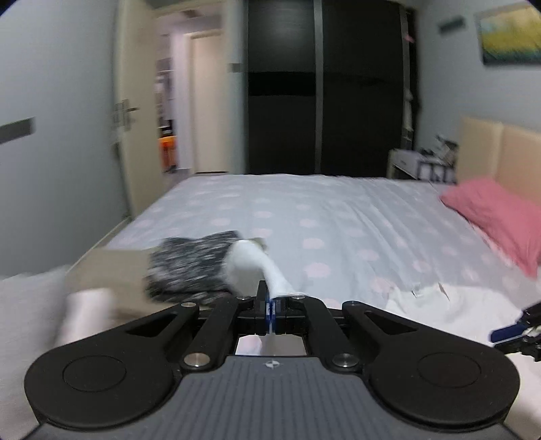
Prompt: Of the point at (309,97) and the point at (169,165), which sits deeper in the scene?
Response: The point at (169,165)

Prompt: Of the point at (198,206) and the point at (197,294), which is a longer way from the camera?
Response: The point at (198,206)

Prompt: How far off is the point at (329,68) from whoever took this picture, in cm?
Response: ~198 centimeters

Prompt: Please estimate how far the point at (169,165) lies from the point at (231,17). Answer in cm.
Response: ~238 centimeters

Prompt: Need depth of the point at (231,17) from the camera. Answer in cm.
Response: ~171 centimeters

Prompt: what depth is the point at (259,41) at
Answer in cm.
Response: ~188 centimeters

